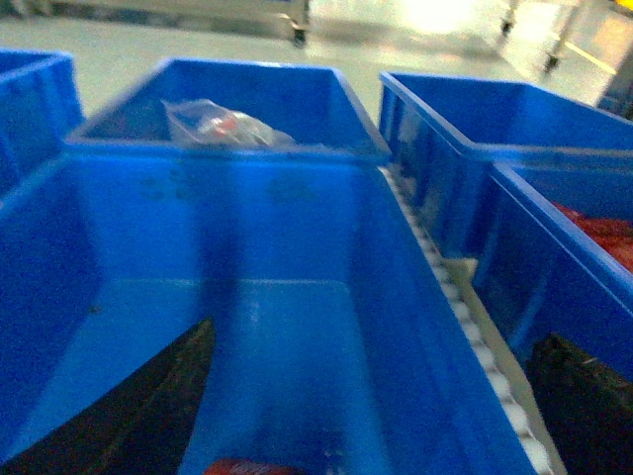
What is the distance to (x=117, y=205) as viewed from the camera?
1.371ft

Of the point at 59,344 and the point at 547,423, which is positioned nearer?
the point at 547,423

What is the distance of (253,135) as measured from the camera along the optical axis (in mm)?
652

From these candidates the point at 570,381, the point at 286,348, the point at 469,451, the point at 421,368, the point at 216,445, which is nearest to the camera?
the point at 570,381

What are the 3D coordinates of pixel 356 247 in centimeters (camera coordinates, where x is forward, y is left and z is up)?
(45.5, -3.8, -0.1)

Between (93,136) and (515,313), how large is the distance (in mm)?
507

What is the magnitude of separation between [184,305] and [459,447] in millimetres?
337

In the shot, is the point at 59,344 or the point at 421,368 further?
the point at 59,344

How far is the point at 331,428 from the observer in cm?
34.6

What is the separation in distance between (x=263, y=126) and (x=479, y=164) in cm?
35.7

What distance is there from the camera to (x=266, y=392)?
14.65 inches

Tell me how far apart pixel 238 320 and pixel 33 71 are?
0.553m

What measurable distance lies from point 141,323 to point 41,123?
46.0cm

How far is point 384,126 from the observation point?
83.7 cm

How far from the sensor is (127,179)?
0.403 meters

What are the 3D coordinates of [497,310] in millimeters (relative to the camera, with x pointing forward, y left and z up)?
(473, -209, -76)

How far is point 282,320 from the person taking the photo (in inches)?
17.44

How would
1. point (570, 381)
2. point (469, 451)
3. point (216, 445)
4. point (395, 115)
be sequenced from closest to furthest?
point (570, 381) < point (469, 451) < point (216, 445) < point (395, 115)

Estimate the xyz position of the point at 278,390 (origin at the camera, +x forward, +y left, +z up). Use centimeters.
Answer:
(37.5, 4.2, -13.6)

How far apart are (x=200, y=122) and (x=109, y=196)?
0.287m

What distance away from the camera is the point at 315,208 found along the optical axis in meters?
0.438

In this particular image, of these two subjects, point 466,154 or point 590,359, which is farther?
point 466,154

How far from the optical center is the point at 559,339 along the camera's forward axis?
90mm
